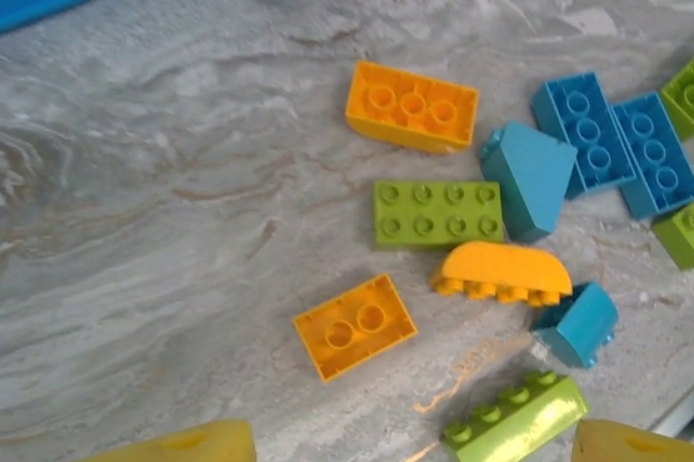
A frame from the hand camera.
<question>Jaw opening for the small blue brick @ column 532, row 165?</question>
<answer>around 4.5 cm</answer>
